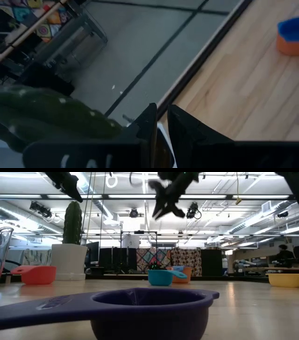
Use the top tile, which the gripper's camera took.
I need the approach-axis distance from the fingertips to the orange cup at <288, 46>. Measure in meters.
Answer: 0.272 meters
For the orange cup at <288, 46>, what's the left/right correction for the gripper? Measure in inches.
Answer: Right by 12.5 inches
